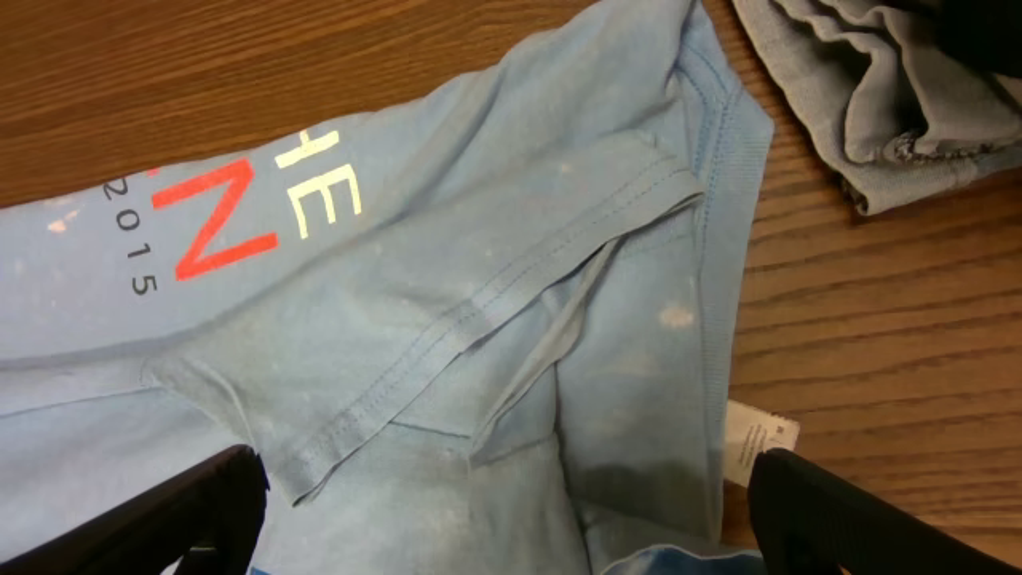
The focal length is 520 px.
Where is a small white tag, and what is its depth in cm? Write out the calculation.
Position in the image: (757, 432)
Edges: (740, 485), (765, 412)
Size in the image = √((765 − 740)² + (485 − 412)²) = 77 px
True size ≈ 2.6 cm
Distance = focal length × true size ÷ size in the image = 520 × 2.6 ÷ 77 = 17.6 cm
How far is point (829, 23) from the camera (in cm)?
16.0
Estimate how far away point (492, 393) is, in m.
0.19
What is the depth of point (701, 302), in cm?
18.2
